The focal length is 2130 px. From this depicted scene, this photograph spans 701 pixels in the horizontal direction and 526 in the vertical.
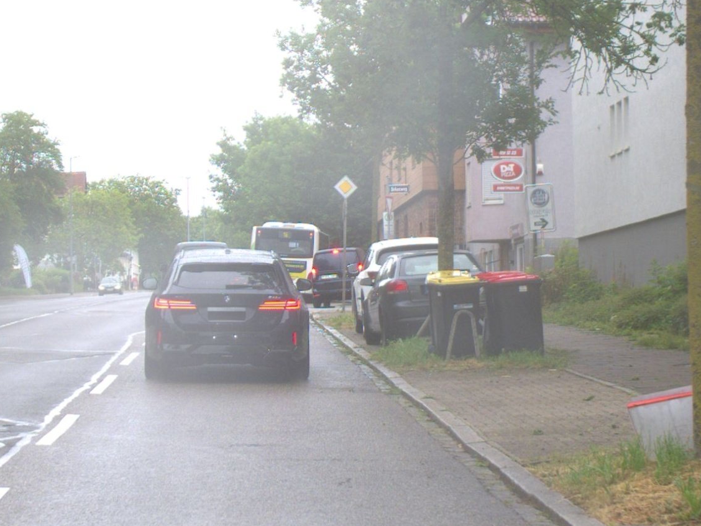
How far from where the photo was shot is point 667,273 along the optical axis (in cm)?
3928

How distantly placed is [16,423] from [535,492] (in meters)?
6.52

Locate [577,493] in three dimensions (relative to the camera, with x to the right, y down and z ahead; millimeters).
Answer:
(1346, 1362, 12720)

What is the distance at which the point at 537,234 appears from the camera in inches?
2528

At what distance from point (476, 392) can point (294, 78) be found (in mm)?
29127

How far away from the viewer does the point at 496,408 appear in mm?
20147

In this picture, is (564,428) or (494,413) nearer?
(564,428)

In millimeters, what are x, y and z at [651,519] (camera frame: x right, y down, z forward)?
(1608, 1361, 11467)

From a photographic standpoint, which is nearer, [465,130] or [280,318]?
[280,318]

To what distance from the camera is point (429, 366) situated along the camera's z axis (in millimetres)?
25915

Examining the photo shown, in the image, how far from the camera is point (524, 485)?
1388cm

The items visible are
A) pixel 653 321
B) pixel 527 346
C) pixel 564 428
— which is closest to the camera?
pixel 564 428

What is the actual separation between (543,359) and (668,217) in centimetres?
1376

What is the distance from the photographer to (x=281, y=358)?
23313 mm

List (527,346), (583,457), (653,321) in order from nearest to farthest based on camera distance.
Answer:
(583,457) → (527,346) → (653,321)

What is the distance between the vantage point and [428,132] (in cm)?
2802

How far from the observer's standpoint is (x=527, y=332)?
26.5 metres

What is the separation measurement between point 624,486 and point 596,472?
1.08 m

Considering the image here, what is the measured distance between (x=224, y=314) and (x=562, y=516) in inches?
452

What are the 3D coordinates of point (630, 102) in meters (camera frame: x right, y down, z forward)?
(5.52, -3.15, 42.34)

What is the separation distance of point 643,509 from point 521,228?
181 ft

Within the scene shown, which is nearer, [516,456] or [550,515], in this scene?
[550,515]

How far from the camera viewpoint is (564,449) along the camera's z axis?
1579 centimetres
